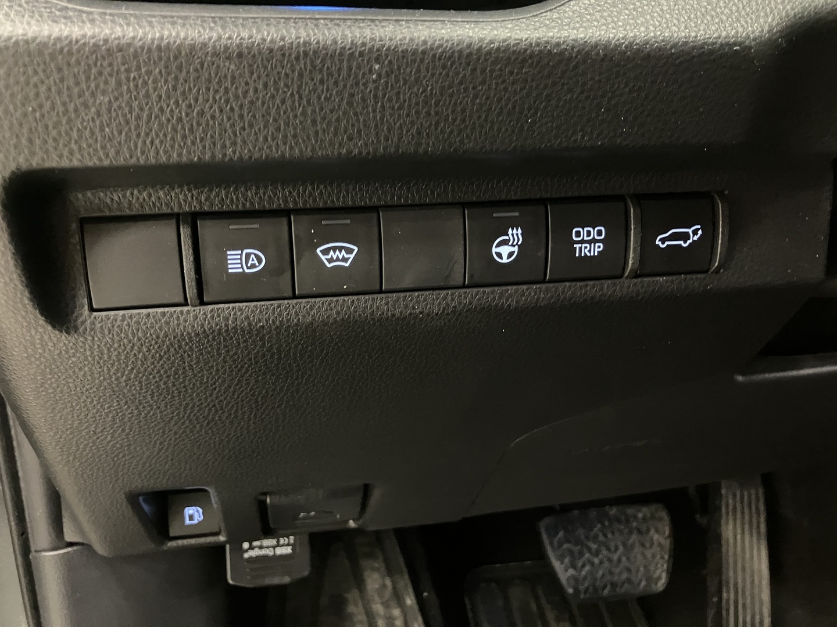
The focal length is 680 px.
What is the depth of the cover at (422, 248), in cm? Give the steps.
Endpoints: (422, 207), (422, 288)
Real size ≈ 2.3 cm
Size in pixels = 288 − 207 = 81 px
Distance = focal length × real size ÷ size in pixels = 680 × 2.3 ÷ 81 = 19.3 cm
